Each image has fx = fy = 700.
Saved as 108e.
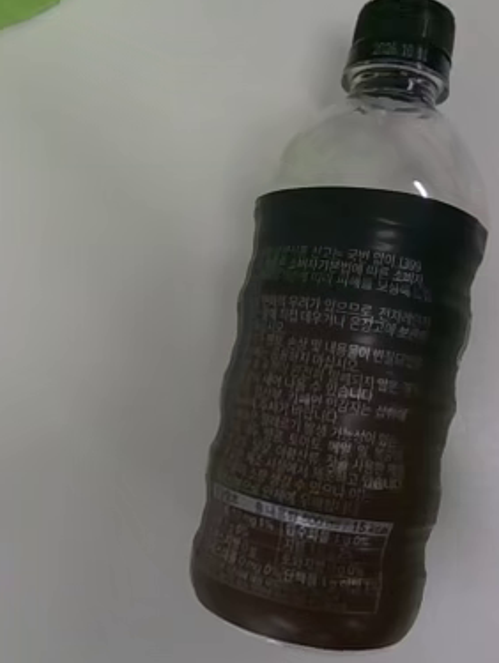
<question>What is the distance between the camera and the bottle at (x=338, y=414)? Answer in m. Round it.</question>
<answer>0.18 m</answer>
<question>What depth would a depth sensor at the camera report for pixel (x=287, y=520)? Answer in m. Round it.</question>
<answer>0.18 m</answer>
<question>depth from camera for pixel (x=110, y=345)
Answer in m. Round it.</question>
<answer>0.26 m</answer>
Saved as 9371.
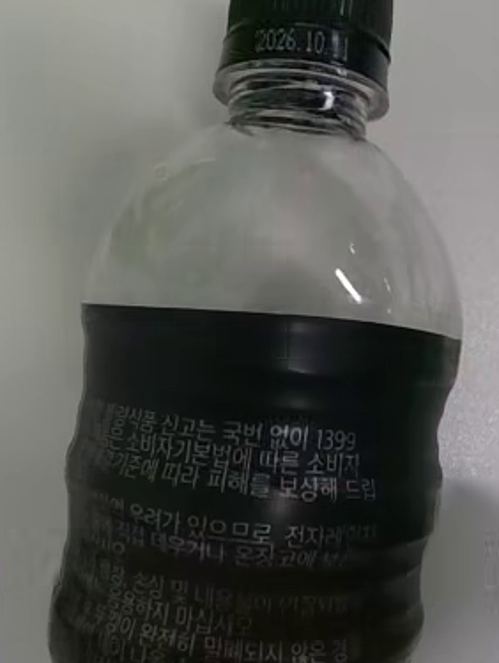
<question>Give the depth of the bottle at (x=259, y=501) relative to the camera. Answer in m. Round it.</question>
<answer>0.10 m</answer>
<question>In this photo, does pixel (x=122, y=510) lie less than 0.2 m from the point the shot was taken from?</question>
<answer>Yes</answer>
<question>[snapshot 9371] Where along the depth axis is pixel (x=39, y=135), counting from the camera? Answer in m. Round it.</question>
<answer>0.17 m</answer>
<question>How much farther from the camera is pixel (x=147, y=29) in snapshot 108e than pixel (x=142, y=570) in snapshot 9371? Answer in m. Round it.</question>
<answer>0.16 m</answer>
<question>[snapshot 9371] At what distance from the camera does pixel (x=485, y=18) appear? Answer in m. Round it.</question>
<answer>0.16 m</answer>
